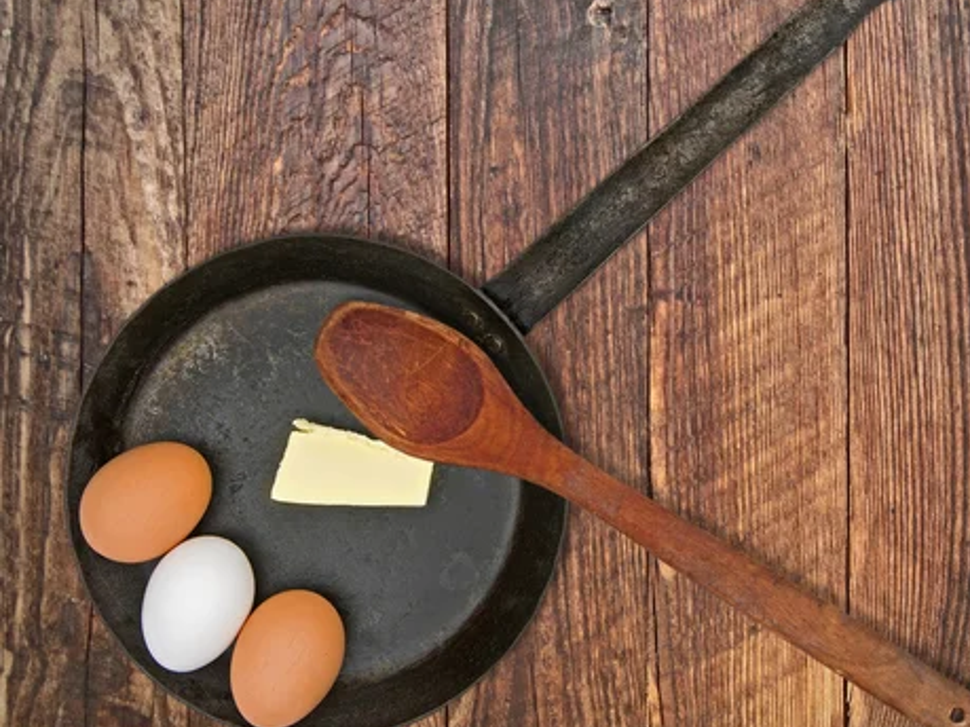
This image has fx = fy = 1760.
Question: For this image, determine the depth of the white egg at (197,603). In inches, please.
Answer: The range from the camera to the white egg at (197,603) is 26.1 in.

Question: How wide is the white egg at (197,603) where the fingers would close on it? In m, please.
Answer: To grasp the white egg at (197,603), the gripper must open about 0.038 m.

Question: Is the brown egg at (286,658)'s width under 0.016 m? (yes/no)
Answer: No

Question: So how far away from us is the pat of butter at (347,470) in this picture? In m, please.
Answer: Along the camera's viewing axis, the pat of butter at (347,470) is 0.699 m out.

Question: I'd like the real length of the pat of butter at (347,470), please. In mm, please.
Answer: From one end to the other, the pat of butter at (347,470) is roughly 60 mm.

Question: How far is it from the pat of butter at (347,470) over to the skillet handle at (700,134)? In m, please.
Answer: Straight-line distance, the pat of butter at (347,470) to the skillet handle at (700,134): 0.198 m.

